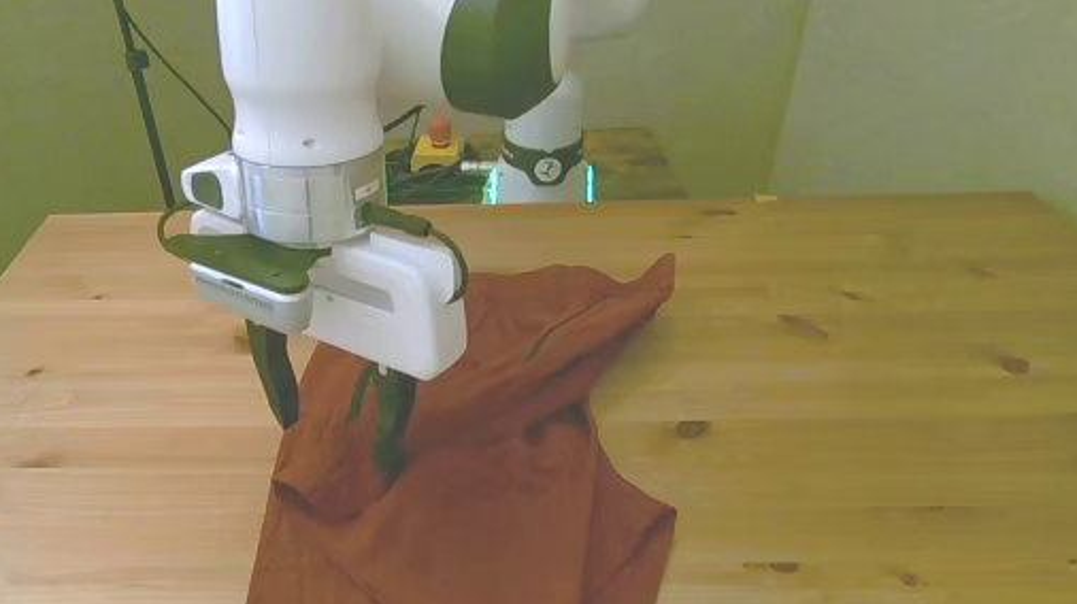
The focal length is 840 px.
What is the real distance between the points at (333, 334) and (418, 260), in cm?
8.6
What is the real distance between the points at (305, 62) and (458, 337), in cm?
17.9
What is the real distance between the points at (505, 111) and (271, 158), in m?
0.140
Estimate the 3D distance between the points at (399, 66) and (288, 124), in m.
0.086
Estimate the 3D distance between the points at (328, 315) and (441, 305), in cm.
7.9
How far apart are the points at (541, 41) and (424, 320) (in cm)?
16.8
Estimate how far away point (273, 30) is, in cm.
41.7
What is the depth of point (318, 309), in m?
0.516
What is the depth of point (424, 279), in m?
0.461
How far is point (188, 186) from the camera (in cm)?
52.4
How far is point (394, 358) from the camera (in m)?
0.489
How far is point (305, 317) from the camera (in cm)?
52.6
